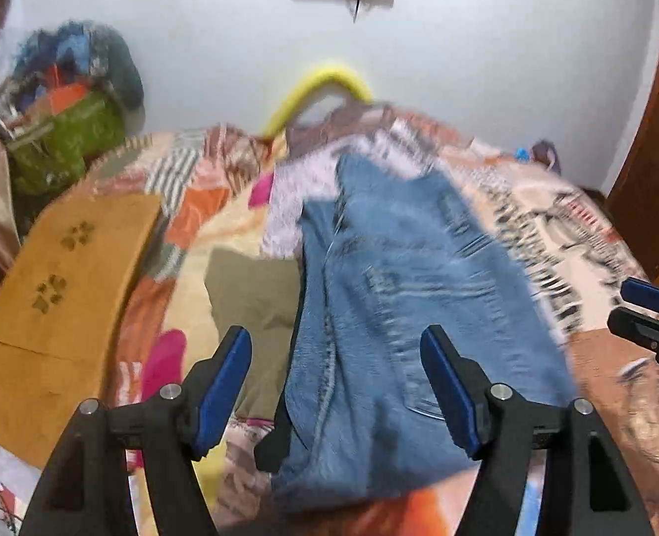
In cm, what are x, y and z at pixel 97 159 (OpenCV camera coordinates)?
(-69.8, -31.2, 67.0)

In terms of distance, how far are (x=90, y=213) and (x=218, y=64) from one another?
36.19 inches

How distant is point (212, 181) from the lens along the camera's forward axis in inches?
25.49

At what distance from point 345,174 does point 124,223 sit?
0.406 m

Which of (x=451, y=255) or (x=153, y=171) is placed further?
(x=153, y=171)

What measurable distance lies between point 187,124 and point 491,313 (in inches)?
56.00

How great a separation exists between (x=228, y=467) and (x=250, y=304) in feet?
0.488

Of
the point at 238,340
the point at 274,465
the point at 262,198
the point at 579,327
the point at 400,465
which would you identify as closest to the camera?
the point at 238,340

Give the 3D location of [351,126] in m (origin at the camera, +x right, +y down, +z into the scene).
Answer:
(0.040, -0.265, 0.529)

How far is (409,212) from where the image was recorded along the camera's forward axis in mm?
272

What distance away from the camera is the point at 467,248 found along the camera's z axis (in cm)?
26.7

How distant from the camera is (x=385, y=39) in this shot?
981mm

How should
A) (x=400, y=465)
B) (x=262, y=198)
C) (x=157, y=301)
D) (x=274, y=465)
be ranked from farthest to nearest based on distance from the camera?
(x=262, y=198), (x=157, y=301), (x=274, y=465), (x=400, y=465)

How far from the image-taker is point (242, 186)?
678mm

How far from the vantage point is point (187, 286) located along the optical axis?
1.206 ft

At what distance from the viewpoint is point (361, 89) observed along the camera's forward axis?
113.5cm

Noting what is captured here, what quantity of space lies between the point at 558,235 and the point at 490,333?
1.045ft

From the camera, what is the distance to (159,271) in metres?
0.474

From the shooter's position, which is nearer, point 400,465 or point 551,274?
point 400,465

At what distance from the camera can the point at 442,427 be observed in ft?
0.546

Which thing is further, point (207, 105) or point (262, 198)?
point (207, 105)

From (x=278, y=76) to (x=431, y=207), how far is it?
112.3 cm

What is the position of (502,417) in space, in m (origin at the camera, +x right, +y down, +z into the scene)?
(0.044, 0.039, 0.063)
